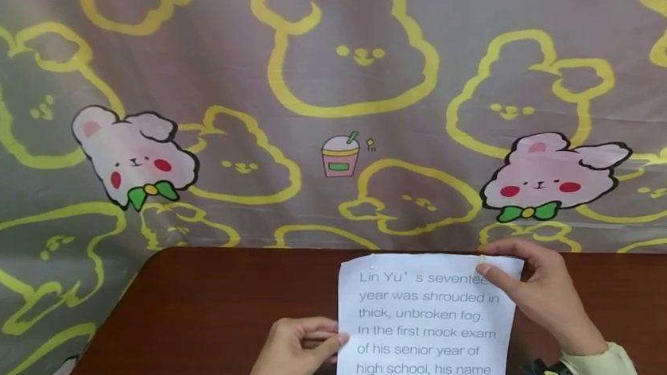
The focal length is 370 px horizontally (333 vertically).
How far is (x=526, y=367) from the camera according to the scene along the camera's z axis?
0.377m

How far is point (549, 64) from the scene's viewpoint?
424mm

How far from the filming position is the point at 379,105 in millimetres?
490

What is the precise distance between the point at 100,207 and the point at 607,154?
0.704 metres

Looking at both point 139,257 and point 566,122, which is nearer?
point 566,122

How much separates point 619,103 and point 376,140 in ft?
1.018

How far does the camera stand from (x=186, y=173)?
62.1cm

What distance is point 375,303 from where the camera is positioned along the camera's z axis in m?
0.432

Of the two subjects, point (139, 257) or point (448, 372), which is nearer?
point (448, 372)

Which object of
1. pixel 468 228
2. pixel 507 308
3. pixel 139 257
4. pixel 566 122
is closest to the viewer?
pixel 507 308

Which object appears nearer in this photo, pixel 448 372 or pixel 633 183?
pixel 448 372

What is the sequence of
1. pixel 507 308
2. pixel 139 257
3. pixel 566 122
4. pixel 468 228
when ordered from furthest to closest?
pixel 139 257, pixel 468 228, pixel 566 122, pixel 507 308

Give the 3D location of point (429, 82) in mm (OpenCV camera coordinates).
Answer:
(115, -137, 448)

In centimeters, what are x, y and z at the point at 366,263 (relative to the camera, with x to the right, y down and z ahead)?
(3.7, 9.6, 41.8)

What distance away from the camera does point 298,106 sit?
49.9cm

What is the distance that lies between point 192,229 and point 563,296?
619 mm

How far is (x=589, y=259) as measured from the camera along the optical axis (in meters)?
0.644

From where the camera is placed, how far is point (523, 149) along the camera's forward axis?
0.509 m

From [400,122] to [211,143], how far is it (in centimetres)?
27.5

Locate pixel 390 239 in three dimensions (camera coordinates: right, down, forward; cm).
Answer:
(10.5, 10.6, 67.9)

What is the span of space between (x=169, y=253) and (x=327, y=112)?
1.545 ft

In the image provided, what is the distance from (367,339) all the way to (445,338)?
0.098 m

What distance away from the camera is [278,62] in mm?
466
